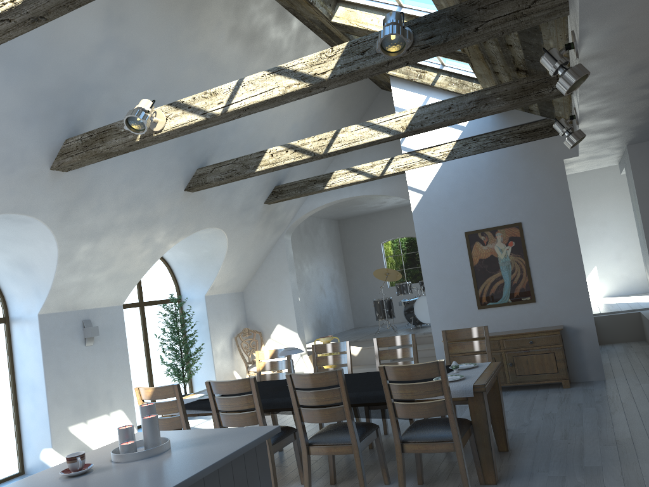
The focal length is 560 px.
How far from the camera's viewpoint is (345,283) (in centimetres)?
1511

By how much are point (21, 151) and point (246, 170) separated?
8.15ft

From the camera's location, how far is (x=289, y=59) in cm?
702

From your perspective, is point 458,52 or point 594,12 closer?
point 594,12

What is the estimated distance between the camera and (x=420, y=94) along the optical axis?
7877 mm

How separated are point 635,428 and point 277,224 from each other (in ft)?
20.7

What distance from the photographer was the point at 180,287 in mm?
9636

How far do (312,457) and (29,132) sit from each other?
13.0ft

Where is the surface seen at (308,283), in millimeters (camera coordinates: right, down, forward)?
(-362, 937, 13087)

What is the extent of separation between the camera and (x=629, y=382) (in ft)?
21.5

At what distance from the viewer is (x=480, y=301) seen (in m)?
7.49

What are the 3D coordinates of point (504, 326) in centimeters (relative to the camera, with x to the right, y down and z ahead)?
(236, 108, 736)

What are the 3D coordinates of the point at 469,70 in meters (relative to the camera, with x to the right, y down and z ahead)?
(1.92, -2.28, 7.40)

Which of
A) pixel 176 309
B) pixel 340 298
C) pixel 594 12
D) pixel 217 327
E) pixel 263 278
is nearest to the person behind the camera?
pixel 594 12

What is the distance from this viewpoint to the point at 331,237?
1479 cm

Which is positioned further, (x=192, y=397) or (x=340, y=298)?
(x=340, y=298)

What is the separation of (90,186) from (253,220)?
3.46 metres

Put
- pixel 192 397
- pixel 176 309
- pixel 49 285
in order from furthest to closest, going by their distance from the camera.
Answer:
1. pixel 176 309
2. pixel 49 285
3. pixel 192 397

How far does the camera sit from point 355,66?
159 inches

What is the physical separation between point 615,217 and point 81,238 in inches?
440

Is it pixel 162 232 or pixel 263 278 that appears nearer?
pixel 162 232

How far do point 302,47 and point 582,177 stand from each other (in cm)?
855

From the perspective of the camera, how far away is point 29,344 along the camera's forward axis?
658 cm
